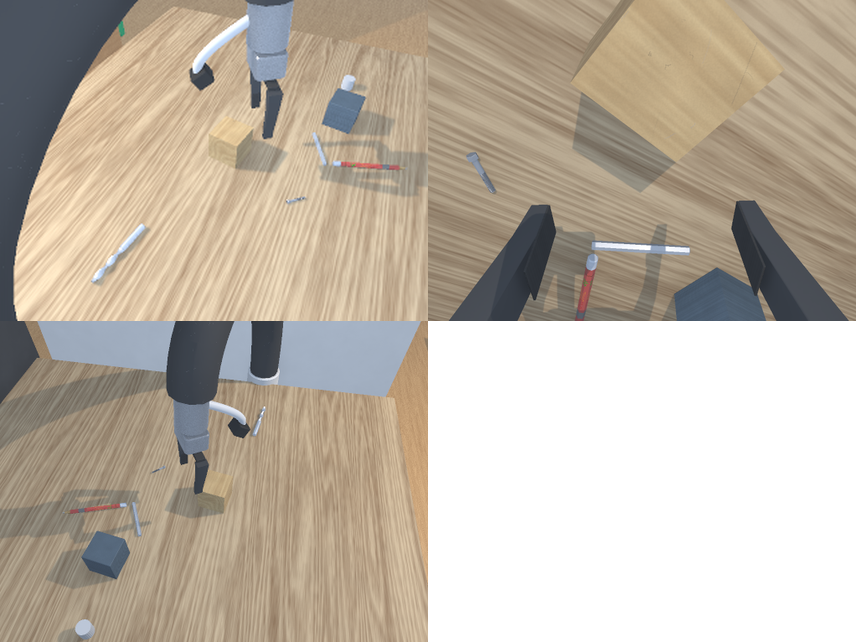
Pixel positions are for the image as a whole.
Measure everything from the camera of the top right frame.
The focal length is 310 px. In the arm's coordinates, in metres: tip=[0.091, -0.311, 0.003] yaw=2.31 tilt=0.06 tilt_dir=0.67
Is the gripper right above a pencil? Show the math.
Pencil: at (587, 286)
Spot straight below the gripper: (641, 116)
Error right in the image ~ -0.055 m
Error up in the image ~ -0.172 m
Image right, in the arm's axes = (cos(yaw), sin(yaw)) = (cos(2.31), sin(2.31)) = (-0.674, 0.739)
Image up, in the arm's axes = (-sin(yaw), cos(yaw)) = (-0.739, -0.674)
Move = error right * image right + error up * image up = -0.055 * (-0.674, 0.739) + (-0.172) * (-0.739, -0.674) = (0.164, 0.075) m
New position = tip + move = (0.091, -0.311) + (0.164, 0.075) = (0.255, -0.236) m
Length of the move = sqrt(0.164**2 + 0.075**2) = 0.180 m
Lined up (within 0.02 m)? 0.180 >= 0.02, so no
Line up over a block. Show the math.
Block: at (674, 68)
Spot straight below the gripper: (641, 116)
Error right in the image ~ 0.013 m
Error up in the image ~ 0.049 m
Image right, in the arm's axes = (cos(yaw), sin(yaw)) = (cos(2.31), sin(2.31)) = (-0.674, 0.739)
Image up, in the arm's axes = (-sin(yaw), cos(yaw)) = (-0.739, -0.674)
Move = error right * image right + error up * image up = 0.013 * (-0.674, 0.739) + 0.049 * (-0.739, -0.674) = (-0.045, -0.023) m
New position = tip + move = (0.091, -0.311) + (-0.045, -0.023) = (0.046, -0.334) m
Length of the move = sqrt((-0.045)**2 + (-0.023)**2) = 0.051 m
Lined up before the move (within 0.02 m)? 0.051 >= 0.02, so no
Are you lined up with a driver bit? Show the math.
Driver bit: at (639, 248)
Spot straight below the gripper: (641, 116)
Error right in the image ~ -0.004 m
Error up in the image ~ -0.121 m
Image right, in the arm's axes = (cos(yaw), sin(yaw)) = (cos(2.31), sin(2.31)) = (-0.674, 0.739)
Image up, in the arm's axes = (-sin(yaw), cos(yaw)) = (-0.739, -0.674)
Move = error right * image right + error up * image up = -0.004 * (-0.674, 0.739) + (-0.121) * (-0.739, -0.674) = (0.092, 0.079) m
New position = tip + move = (0.091, -0.311) + (0.092, 0.079) = (0.183, -0.232) m
Length of the move = sqrt(0.092**2 + 0.079**2) = 0.121 m
Lined up (within 0.02 m)? 0.121 >= 0.02, so no
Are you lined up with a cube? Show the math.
Cube: at (718, 300)
Spot straight below the gripper: (641, 116)
Error right in the image ~ 0.062 m
Error up in the image ~ -0.162 m
Image right, in the arm's axes = (cos(yaw), sin(yaw)) = (cos(2.31), sin(2.31)) = (-0.674, 0.739)
Image up, in the arm's axes = (-sin(yaw), cos(yaw)) = (-0.739, -0.674)
Move = error right * image right + error up * image up = 0.062 * (-0.674, 0.739) + (-0.162) * (-0.739, -0.674) = (0.078, 0.155) m
New position = tip + move = (0.091, -0.311) + (0.078, 0.155) = (0.169, -0.156) m
Length of the move = sqrt(0.078**2 + 0.155**2) = 0.174 m
Lined up (within 0.02 m)? 0.174 >= 0.02, so no
